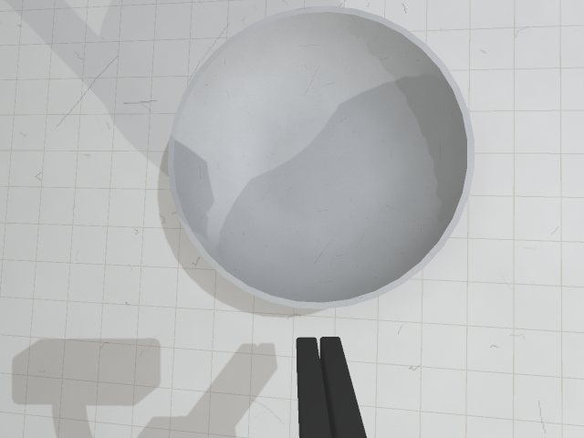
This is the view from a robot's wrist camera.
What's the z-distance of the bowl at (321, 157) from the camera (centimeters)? ~20.9 centimeters
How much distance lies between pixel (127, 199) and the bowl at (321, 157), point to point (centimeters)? ~12.2 centimeters
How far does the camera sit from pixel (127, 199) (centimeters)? ~22.7 centimeters
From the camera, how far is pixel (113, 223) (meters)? ~0.227 meters
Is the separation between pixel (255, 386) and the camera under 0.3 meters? yes
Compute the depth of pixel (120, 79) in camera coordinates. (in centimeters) ~23.2 centimeters
